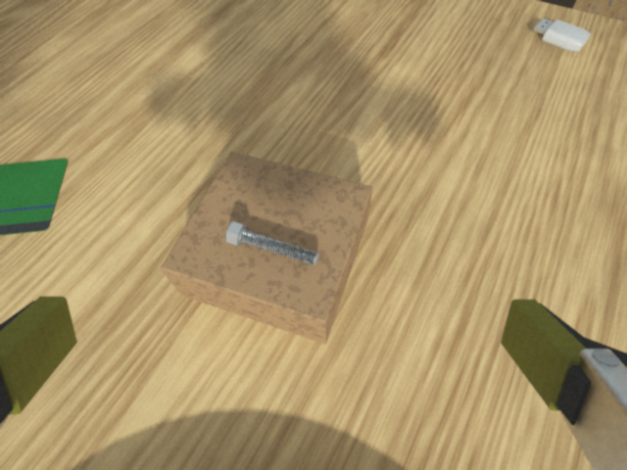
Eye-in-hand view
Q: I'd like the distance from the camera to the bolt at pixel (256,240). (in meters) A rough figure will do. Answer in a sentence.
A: In camera coordinates, the bolt at pixel (256,240) has a depth of 0.17 meters.
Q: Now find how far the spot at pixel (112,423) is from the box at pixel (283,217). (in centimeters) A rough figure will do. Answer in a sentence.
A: The estimated distance from the spot at pixel (112,423) to the box at pixel (283,217) is 12 centimeters.
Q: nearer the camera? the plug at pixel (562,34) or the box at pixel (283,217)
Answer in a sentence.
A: Looking at the plug at pixel (562,34) and the box at pixel (283,217), what sits nearer the lens is the box.
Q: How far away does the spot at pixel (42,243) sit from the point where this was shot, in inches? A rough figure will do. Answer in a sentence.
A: In this image, the depth of the spot at pixel (42,243) is roughly 9 inches.
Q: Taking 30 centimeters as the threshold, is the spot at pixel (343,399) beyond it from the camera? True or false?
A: false
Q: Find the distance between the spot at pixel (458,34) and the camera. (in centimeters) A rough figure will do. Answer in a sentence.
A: From the viewpoint of this photo, the spot at pixel (458,34) is 30 centimeters away.
